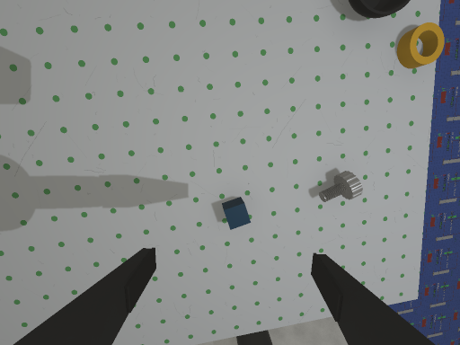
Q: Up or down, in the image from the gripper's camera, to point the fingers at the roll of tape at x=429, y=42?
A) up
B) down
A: A
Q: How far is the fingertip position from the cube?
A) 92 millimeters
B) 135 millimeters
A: B
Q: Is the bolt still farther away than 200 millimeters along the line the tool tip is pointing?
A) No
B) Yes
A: A
